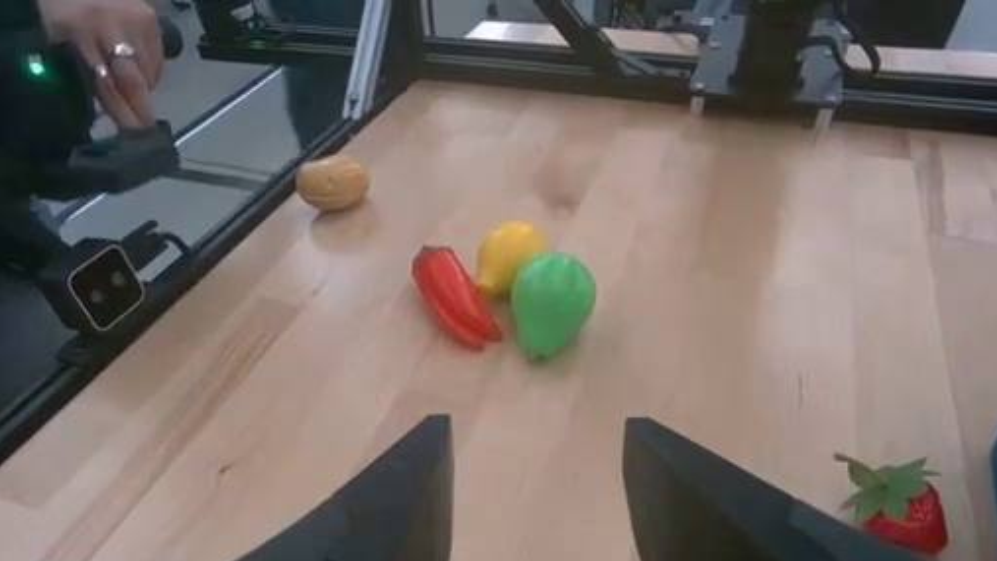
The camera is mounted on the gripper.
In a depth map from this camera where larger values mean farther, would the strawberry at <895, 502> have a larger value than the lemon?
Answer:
no
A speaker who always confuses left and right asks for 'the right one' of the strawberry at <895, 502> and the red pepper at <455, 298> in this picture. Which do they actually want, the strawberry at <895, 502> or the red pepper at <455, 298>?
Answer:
the red pepper
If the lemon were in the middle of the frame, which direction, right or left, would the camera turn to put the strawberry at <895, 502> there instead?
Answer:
right
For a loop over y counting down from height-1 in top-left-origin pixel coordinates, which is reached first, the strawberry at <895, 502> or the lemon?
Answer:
the strawberry
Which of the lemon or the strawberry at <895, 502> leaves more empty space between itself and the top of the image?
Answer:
the strawberry
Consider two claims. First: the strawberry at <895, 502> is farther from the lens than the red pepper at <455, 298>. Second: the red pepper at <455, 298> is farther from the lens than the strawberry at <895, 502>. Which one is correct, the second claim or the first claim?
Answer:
the second claim
